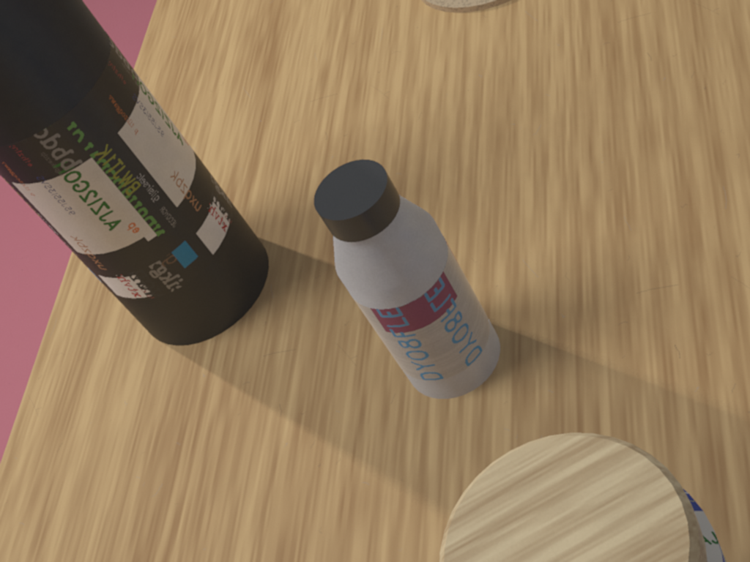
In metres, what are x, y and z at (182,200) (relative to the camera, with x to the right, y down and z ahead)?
(-0.089, -0.037, 0.510)

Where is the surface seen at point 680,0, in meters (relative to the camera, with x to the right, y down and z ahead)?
(0.160, -0.147, 0.576)

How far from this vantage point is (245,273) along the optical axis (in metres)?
0.554

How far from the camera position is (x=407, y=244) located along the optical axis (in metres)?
0.417

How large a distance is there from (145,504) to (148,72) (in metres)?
0.340

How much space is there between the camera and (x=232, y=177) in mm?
635

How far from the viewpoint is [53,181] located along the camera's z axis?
47.3 cm

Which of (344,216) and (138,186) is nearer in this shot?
(344,216)

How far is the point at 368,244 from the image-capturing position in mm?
413

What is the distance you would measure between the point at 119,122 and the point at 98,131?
11mm

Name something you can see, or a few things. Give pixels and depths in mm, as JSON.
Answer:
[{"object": "bottle", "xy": [406, 281], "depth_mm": 420}]

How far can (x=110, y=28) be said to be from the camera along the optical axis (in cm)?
251.3

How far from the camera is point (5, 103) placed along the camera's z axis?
441 mm

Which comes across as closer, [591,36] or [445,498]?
[445,498]

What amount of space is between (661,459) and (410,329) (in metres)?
0.109

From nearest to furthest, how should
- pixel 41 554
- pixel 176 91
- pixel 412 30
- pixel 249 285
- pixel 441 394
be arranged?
pixel 441 394 → pixel 41 554 → pixel 249 285 → pixel 412 30 → pixel 176 91

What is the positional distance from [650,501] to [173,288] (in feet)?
1.018

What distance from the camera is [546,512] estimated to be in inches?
11.11
